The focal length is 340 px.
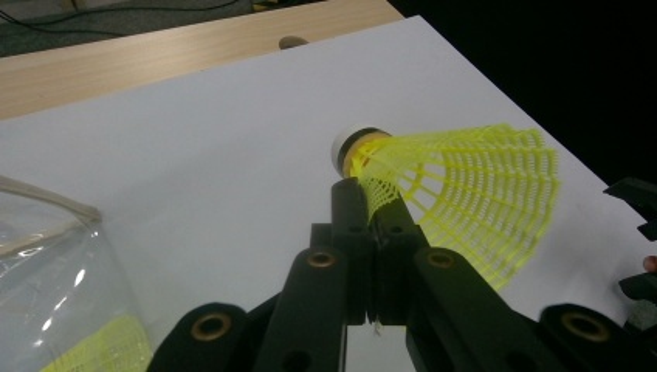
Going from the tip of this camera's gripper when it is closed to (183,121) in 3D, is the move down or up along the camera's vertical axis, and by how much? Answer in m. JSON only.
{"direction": "up", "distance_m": 0.073}

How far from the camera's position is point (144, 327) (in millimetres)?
243

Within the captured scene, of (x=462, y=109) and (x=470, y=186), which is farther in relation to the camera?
(x=462, y=109)

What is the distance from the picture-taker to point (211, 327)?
6.0cm

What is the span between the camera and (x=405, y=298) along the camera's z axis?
8.0 cm

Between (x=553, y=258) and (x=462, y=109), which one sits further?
(x=462, y=109)

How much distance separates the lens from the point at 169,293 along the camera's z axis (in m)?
0.260

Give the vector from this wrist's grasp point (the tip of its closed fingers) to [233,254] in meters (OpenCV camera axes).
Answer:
(-0.092, 0.052, 0.174)

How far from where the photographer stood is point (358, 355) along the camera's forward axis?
27.5cm

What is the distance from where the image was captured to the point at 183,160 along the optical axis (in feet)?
1.043

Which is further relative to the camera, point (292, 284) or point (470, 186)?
point (470, 186)

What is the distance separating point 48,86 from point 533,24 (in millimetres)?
884

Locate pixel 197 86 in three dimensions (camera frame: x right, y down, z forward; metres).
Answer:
(-0.144, -0.109, 0.366)

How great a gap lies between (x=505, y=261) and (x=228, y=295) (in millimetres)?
214

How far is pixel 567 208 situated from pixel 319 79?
360 mm

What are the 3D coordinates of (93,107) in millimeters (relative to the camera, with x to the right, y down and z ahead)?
(-225, -75, 318)

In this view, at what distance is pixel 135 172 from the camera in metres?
0.299

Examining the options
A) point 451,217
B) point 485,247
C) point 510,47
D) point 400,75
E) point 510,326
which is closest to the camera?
point 510,326

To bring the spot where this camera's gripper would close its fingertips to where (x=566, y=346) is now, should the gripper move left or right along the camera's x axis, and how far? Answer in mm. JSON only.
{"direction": "right", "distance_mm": 28}

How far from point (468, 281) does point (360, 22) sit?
22.60 inches

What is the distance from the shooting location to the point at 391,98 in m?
0.448

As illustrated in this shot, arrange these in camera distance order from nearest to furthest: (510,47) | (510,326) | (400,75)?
(510,326) < (400,75) < (510,47)

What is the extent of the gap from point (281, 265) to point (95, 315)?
0.139 meters

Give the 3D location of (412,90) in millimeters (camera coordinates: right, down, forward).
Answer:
(117, -133, 470)

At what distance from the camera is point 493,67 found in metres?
0.857

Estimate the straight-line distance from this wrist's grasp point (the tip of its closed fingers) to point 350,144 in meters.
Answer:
0.044

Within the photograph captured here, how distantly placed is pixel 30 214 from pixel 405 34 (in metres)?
0.518
